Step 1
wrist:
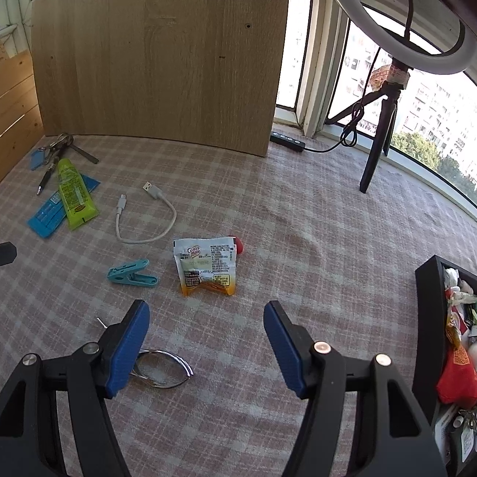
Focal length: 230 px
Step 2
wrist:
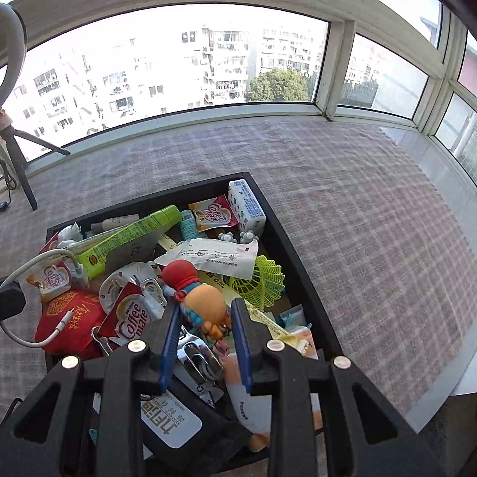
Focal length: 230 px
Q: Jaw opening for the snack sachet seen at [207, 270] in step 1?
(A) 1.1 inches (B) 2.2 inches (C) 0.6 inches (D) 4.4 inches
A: (B)
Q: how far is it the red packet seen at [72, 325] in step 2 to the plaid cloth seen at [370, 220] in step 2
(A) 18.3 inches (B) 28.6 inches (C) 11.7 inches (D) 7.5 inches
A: (A)
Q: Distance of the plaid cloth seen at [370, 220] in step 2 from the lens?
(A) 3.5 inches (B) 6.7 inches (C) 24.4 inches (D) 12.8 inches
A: (D)
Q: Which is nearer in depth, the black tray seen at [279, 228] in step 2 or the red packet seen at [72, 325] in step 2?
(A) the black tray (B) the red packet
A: (B)
